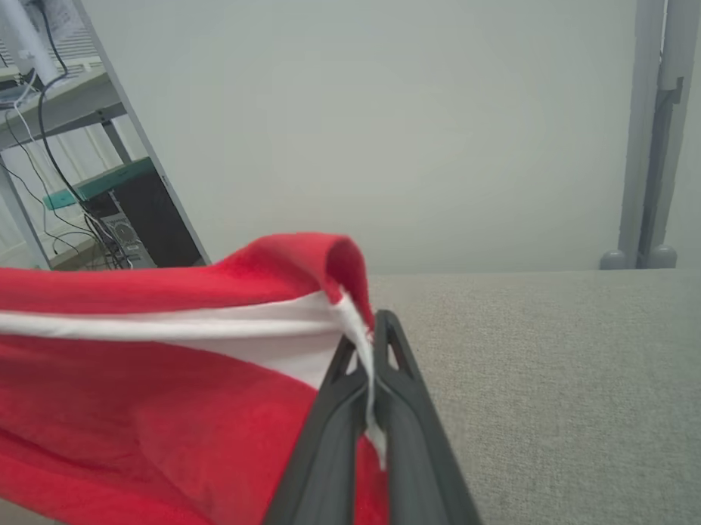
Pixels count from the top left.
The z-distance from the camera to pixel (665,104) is 509 millimetres.
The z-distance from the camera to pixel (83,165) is 2563 millimetres.
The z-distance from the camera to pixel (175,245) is 1790 millimetres.
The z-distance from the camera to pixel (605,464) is 200 millimetres.
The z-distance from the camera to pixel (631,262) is 619 millimetres.
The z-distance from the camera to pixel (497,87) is 578 millimetres.
